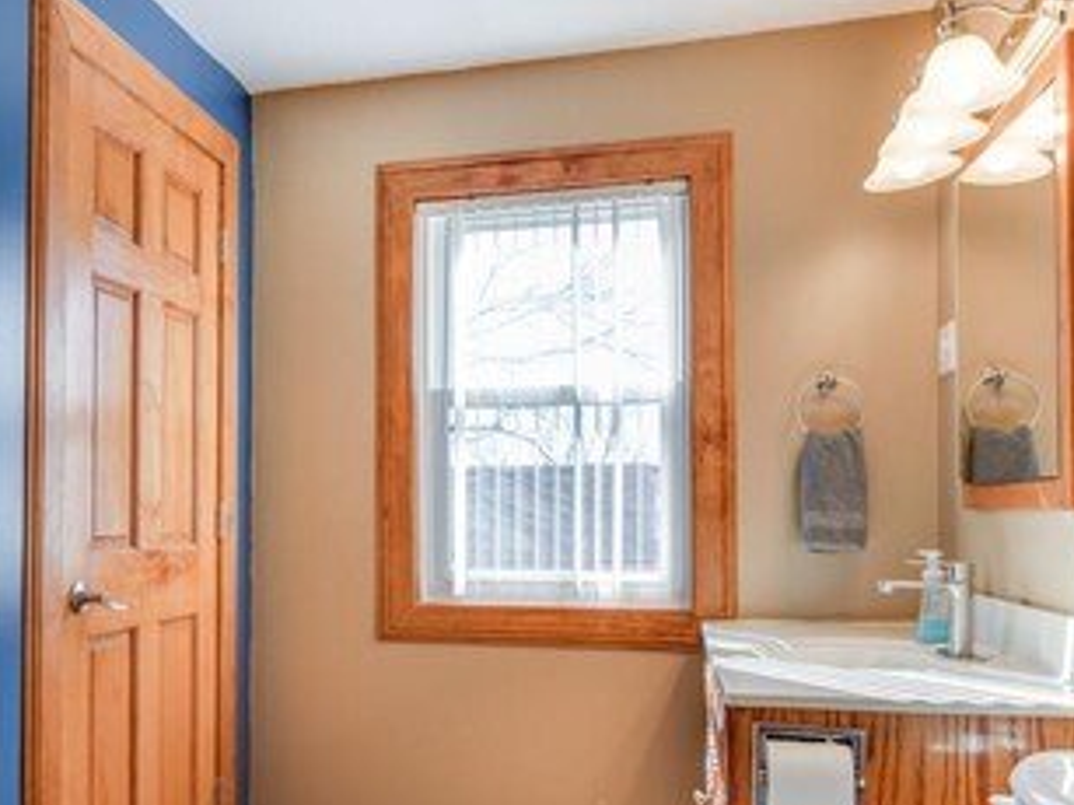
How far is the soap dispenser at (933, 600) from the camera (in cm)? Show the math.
Opposite edges: (934, 549), (934, 649)
Physical size ≈ 20.6 cm
Size in the image = 649 - 549 = 100 px
Focal length ≈ 1050 px
Depth = focal length * physical size / size in the image = 1050 * 20.6 / 100 = 216.3 cm
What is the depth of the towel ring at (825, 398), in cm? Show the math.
Opposite edges: (795, 403), (864, 402)
Physical size ≈ 17.3 cm
Size in the image = sqrt((864 - 795)^2 + (403 - 402)^2) = 69 px
Depth = focal length * physical size / size in the image = 1050 * 17.3 / 69 = 263.3 cm
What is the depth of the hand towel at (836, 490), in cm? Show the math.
Opposite edges: (830, 430), (833, 553)
Physical size ≈ 30.5 cm
Size in the image = sqrt((833 - 830)^2 + (553 - 430)^2) = 123 px
Depth = focal length * physical size / size in the image = 1050 * 30.5 / 123 = 260.4 cm
